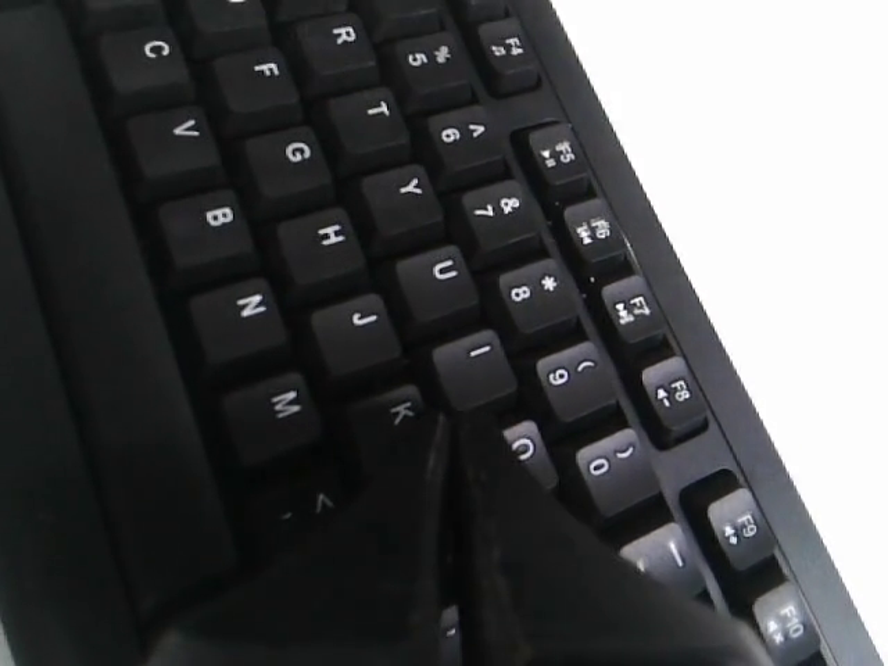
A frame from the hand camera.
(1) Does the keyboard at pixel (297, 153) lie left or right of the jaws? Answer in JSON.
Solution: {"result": "left"}
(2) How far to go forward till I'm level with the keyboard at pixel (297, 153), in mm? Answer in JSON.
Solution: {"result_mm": 40}
